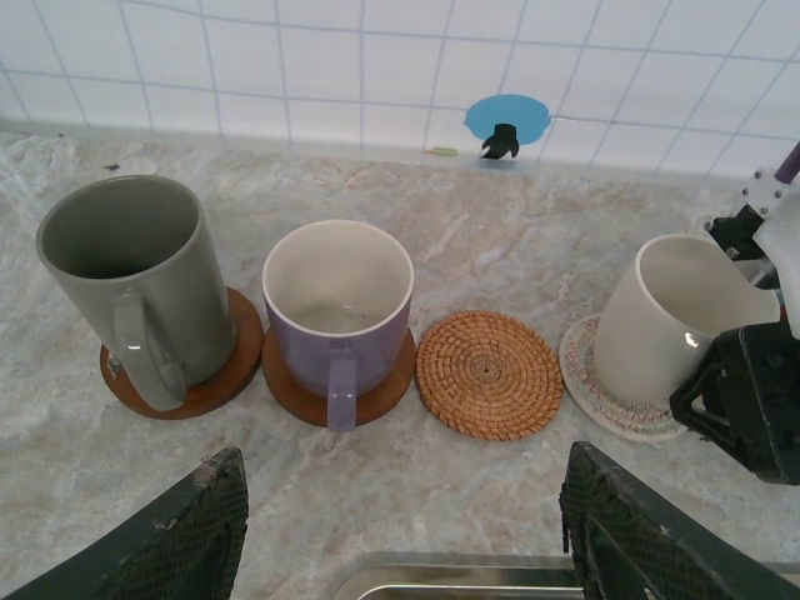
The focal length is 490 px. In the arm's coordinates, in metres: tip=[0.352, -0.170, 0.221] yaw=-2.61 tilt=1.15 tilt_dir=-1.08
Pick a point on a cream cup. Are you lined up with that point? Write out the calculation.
Cream cup: pixel (681, 328)
Going straight down, the gripper lands: below the image
Error right in the image ≈ 0.162 m
Error up in the image ≈ 0.119 m
Image right, in the arm's axes = (cos(yaw), sin(yaw)) = (cos(-2.61), sin(-2.61)) = (-0.862, -0.507)
Image up, in the arm's axes = (-sin(yaw), cos(yaw)) = (0.507, -0.862)
Move = error right × image right + error up × image up = 0.162 × (-0.862, -0.507) + 0.119 × (0.507, -0.862) = (-0.079, -0.185) m
Goal = tip + move = (0.352, -0.170) + (-0.079, -0.185) = (0.273, -0.355) m
Distance to move = √((-0.079)² + (-0.185)²) = 0.201 m
Lined up (within 0.02 m)? 0.201 ≥ 0.02, so no
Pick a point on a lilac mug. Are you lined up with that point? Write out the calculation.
Lilac mug: pixel (339, 306)
Going straight down, the gripper lands: below the image
Error right in the image ≈ -0.026 m
Error up in the image ≈ 0.186 m
Image right, in the arm's axes = (cos(yaw), sin(yaw)) = (cos(-2.61), sin(-2.61)) = (-0.862, -0.507)
Image up, in the arm's axes = (-sin(yaw), cos(yaw)) = (0.507, -0.862)
Move = error right × image right + error up × image up = -0.026 × (-0.862, -0.507) + 0.186 × (0.507, -0.862) = (0.117, -0.147) m
Goal = tip + move = (0.352, -0.170) + (0.117, -0.147) = (0.469, -0.317) m
Distance to move = √(0.117² + (-0.147)²) = 0.188 m
Lined up (within 0.02 m)? 0.188 ≥ 0.02, so no
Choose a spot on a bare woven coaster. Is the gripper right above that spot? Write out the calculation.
Bare woven coaster: pixel (486, 371)
Going straight down, the gripper lands: below the image
Error right in the image ≈ 0.083 m
Error up in the image ≈ 0.149 m
Image right, in the arm's axes = (cos(yaw), sin(yaw)) = (cos(-2.61), sin(-2.61)) = (-0.862, -0.507)
Image up, in the arm's axes = (-sin(yaw), cos(yaw)) = (0.507, -0.862)
Move = error right × image right + error up × image up = 0.083 × (-0.862, -0.507) + 0.149 × (0.507, -0.862) = (0.004, -0.171) m
Goal = tip + move = (0.352, -0.170) + (0.004, -0.171) = (0.356, -0.341) m
Distance to move = √(0.004² + (-0.171)²) = 0.171 m
Lined up (within 0.02 m)? 0.171 ≥ 0.02, so no
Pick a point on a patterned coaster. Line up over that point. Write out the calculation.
Patterned coaster: pixel (598, 388)
Going straight down, the gripper lands: below the image
Error right in the image ≈ 0.163 m
Error up in the image ≈ 0.136 m
Image right, in the arm's axes = (cos(yaw), sin(yaw)) = (cos(-2.61), sin(-2.61)) = (-0.862, -0.507)
Image up, in the arm's axes = (-sin(yaw), cos(yaw)) = (0.507, -0.862)
Move = error right × image right + error up × image up = 0.163 × (-0.862, -0.507) + 0.136 × (0.507, -0.862) = (-0.072, -0.200) m
Goal = tip + move = (0.352, -0.170) + (-0.072, -0.200) = (0.280, -0.370) m
Distance to move = √((-0.072)² + (-0.200)²) = 0.213 m
Already lined up (within 0.02 m)? 0.213 ≥ 0.02, so no
